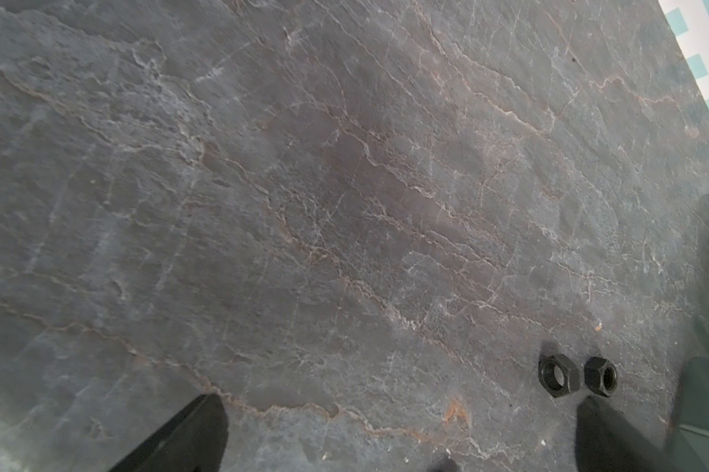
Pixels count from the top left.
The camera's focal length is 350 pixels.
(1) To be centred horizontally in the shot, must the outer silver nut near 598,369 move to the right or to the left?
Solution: Left
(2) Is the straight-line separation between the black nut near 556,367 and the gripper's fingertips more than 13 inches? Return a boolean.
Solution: False
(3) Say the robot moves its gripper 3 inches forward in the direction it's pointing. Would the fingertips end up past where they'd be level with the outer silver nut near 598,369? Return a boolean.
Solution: False
